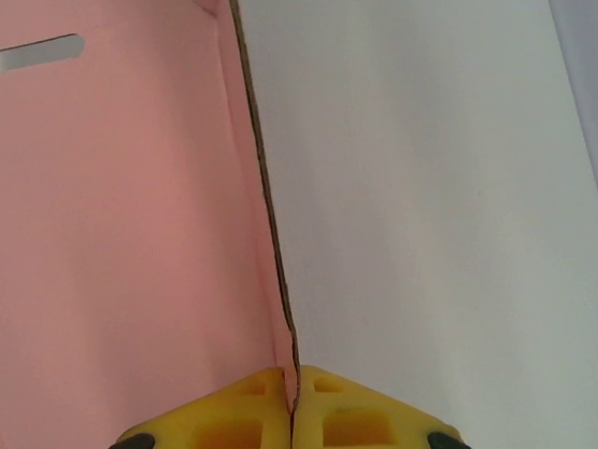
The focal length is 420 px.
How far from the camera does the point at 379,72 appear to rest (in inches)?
10.57

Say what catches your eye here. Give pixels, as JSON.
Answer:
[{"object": "pink panel", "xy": [89, 236]}]

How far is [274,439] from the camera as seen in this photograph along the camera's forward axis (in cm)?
6.3

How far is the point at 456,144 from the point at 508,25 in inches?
5.53

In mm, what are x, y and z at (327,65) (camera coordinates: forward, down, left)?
(247, -94, -17)

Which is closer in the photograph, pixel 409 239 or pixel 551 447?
pixel 409 239

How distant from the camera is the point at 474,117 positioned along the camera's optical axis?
1.034 feet

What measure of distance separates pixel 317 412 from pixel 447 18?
0.33 meters

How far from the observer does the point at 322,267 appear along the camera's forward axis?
226 mm

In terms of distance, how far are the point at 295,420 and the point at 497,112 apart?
328mm

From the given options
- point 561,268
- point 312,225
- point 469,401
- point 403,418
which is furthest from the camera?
point 561,268

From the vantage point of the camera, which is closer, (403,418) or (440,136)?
(403,418)

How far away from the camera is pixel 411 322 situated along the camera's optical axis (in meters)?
0.25

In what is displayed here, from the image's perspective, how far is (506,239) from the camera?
0.32 m

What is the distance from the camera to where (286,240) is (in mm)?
217

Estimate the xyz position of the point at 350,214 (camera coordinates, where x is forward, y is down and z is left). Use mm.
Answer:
(241, -6, -29)

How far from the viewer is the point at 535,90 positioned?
0.36 metres

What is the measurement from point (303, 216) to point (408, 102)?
0.384 ft
